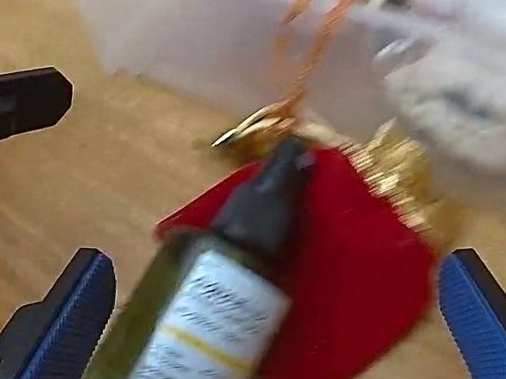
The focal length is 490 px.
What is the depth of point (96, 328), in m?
0.093
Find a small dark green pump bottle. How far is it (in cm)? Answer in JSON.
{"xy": [196, 328], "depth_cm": 10.9}
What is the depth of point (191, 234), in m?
0.125
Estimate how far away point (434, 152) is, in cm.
17.2
